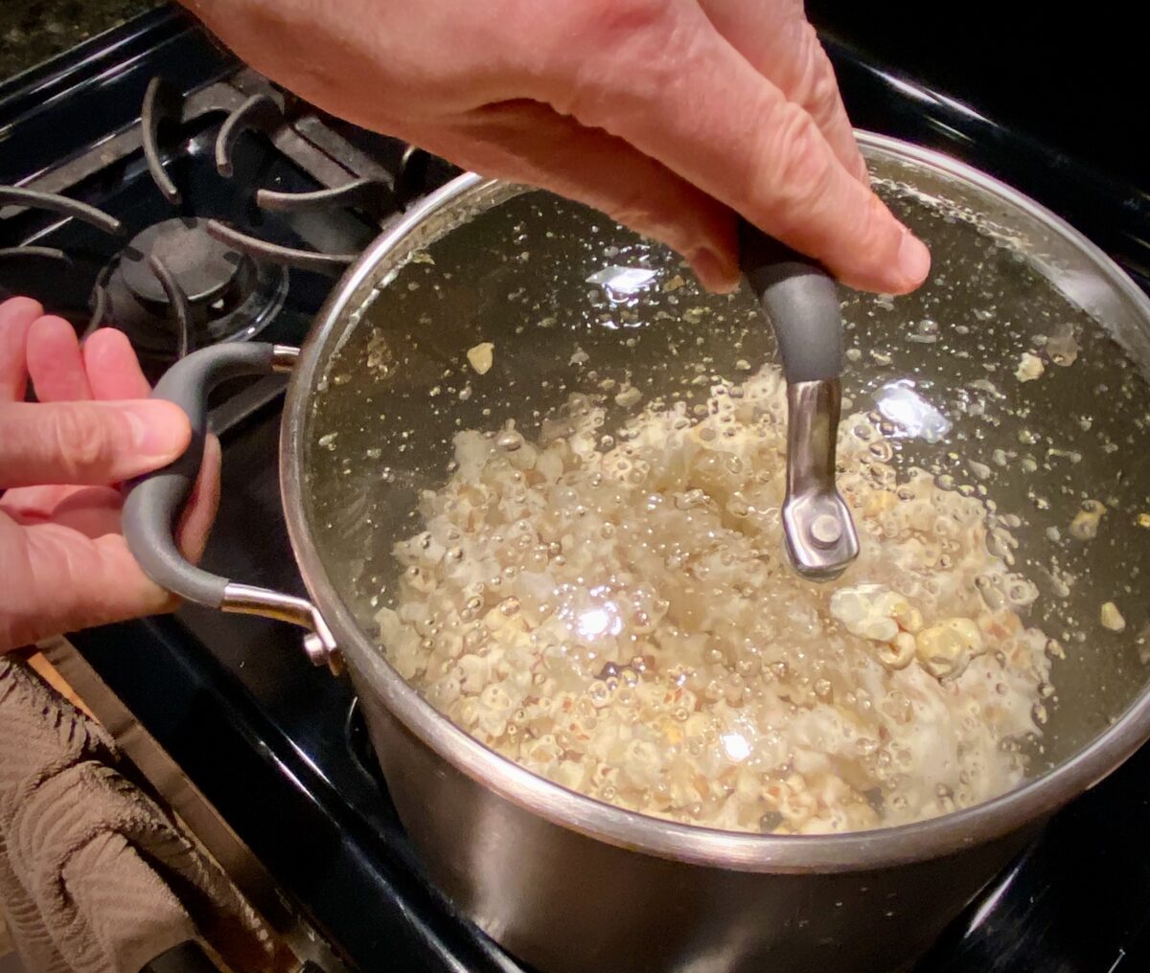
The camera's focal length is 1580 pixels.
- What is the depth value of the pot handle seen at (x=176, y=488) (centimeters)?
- Depth: 45.9 cm.
